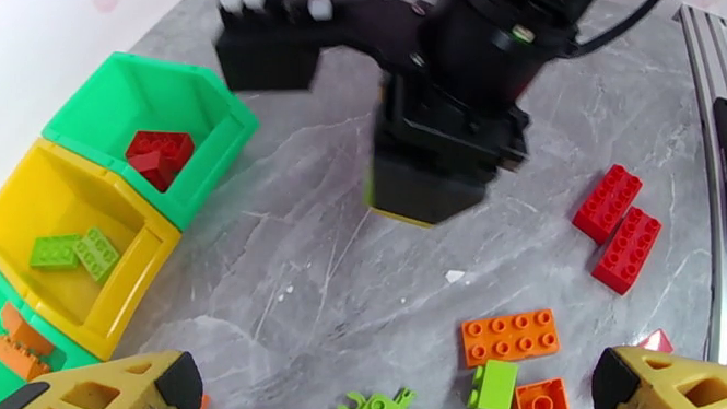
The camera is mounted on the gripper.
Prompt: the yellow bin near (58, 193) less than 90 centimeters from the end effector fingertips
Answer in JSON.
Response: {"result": true}

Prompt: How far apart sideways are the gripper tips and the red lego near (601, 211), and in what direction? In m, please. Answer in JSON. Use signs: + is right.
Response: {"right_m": 0.156}

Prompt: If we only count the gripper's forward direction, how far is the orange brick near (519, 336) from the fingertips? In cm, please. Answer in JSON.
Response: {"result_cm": 13.4}

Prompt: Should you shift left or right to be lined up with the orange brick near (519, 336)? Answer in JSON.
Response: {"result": "right"}

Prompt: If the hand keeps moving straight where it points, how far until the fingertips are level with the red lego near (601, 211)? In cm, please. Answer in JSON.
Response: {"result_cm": 21.0}

